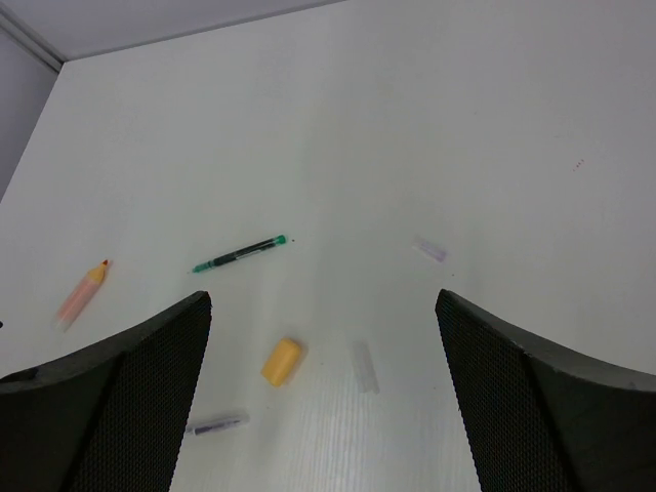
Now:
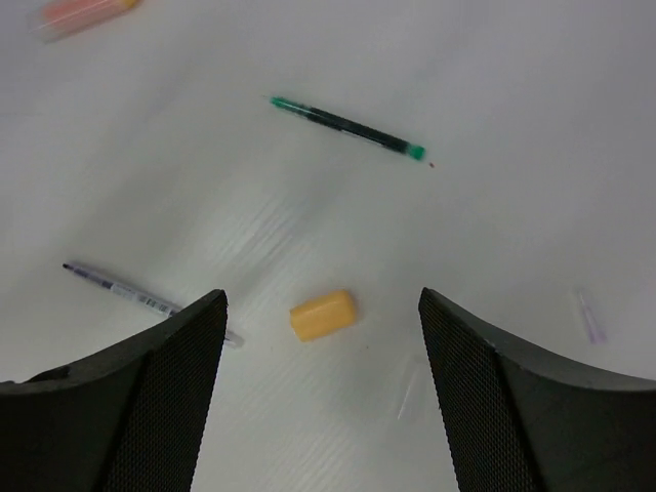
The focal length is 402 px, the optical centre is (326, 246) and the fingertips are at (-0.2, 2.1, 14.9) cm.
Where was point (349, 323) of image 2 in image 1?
[301, 358]
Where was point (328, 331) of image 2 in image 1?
[290, 369]
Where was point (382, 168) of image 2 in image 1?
[268, 261]
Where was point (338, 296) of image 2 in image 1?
[282, 344]
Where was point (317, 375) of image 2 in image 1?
[303, 402]
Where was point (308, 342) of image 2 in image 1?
[283, 385]
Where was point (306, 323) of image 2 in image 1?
[271, 371]
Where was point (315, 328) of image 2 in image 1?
[278, 370]
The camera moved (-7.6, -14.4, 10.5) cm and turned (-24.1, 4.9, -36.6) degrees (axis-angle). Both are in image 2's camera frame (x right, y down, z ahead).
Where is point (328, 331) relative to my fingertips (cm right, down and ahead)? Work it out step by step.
In image 1: (290, 369)
Lens distortion: small
Without the rotation = (290, 369) rotated by (24.1, -4.9, 36.6) degrees = (244, 151)
Disparity in y = 151 - 331 = -180 px
Pixels from centre = 151 - 246 = -95 px
Depth = (focal length × move down - pixels from centre × move ahead) / disparity = (402 × (-14.4) - (-95) × 10.5) / (-180) = (-5788.8 - (-997.5)) / (-180) = -4791.3 / (-180) = 26.6 cm
Right of the camera = (x - centre x) × depth / focal length = (328 - 326) × 26.6 / 402 = 0.1 cm
Down from the camera = (y - centre y) × depth / focal length = (331 - 246) × 26.6 / 402 = 5.6 cm
Offset = (right, down, depth) - fingertips = (0.1, 5.6, 26.6) - (-0.2, 2.1, 14.9) = (0.3, 3.5, 11.7) cm
Between the fingers? no
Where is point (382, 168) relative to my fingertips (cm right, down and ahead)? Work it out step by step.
In image 1: (268, 261)
Lens distortion: small
Without the rotation = (268, 261) rotated by (24.1, -4.9, 36.6) degrees = (287, 39)
Disparity in y = 39 - 168 = -129 px
Pixels from centre = 39 - 246 = -207 px
Depth = (focal length × move down - pixels from centre × move ahead) / disparity = (402 × (-14.4) - (-207) × 10.5) / (-129) = (-5788.8 - (-2173.5)) / (-129) = -3615.3 / (-129) = 28.0 cm
Right of the camera = (x - centre x) × depth / focal length = (382 - 326) × 28.0 / 402 = 3.9 cm
Down from the camera = (y - centre y) × depth / focal length = (168 - 246) × 28.0 / 402 = -5.4 cm
Offset = (right, down, depth) - fingertips = (3.9, -5.4, 28.0) - (-0.2, 2.1, 14.9) = (4.1, -7.5, 13.1) cm
Between the fingers? no
